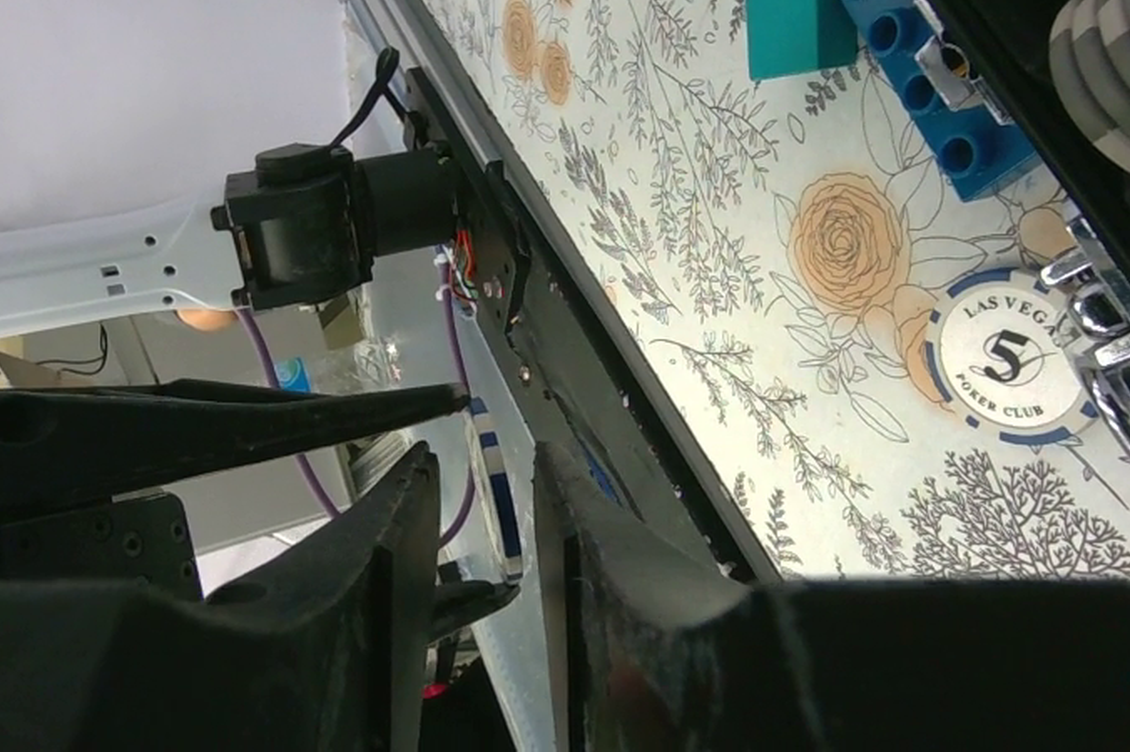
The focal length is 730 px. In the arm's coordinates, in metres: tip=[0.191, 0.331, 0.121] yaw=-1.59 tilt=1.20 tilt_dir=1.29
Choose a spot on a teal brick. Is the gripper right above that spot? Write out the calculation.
Teal brick: pixel (801, 37)
Where the gripper would land: (911, 328)
Offset right in the picture ≈ -0.046 m
Offset up in the picture ≈ 0.061 m
Picture right, in the arm's axes = (cos(yaw), sin(yaw)) = (cos(-1.59), sin(-1.59)) = (-0.019, -1.000)
Picture up, in the arm's axes = (-sin(yaw), cos(yaw)) = (1.000, -0.019)
Move = offset right × picture right + offset up × picture up = -0.046 × (-0.019, -1.000) + 0.061 × (1.000, -0.019) = (0.062, 0.045) m
Target = tip + move = (0.191, 0.331) + (0.062, 0.045) = (0.253, 0.376) m
Length of the move = √(0.062² + 0.045²) = 0.077 m
Lined up (within 0.02 m)? 0.077 ≥ 0.02, so no
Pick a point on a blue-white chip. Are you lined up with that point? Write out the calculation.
Blue-white chip: pixel (1003, 330)
Where the gripper would land: (911, 328)
Offset right in the picture ≈ 0.022 m
Offset up in the picture ≈ 0.013 m
Picture right, in the arm's axes = (cos(yaw), sin(yaw)) = (cos(-1.59), sin(-1.59)) = (-0.019, -1.000)
Picture up, in the arm's axes = (-sin(yaw), cos(yaw)) = (1.000, -0.019)
Move = offset right × picture right + offset up × picture up = 0.022 × (-0.019, -1.000) + 0.013 × (1.000, -0.019) = (0.013, -0.022) m
Target = tip + move = (0.191, 0.331) + (0.013, -0.022) = (0.204, 0.309) m
Length of the move = √(0.013² + (-0.022)²) = 0.026 m
Lined up (within 0.02 m)? 0.026 ≥ 0.02, so no
